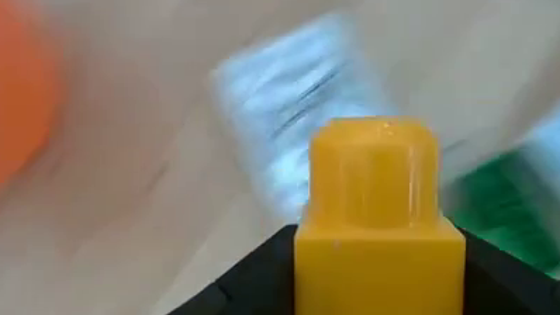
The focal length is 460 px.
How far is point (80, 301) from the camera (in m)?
0.22
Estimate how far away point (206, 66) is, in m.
0.25
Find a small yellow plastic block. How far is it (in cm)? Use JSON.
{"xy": [380, 248], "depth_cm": 8.2}
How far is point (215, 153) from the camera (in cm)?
23.7
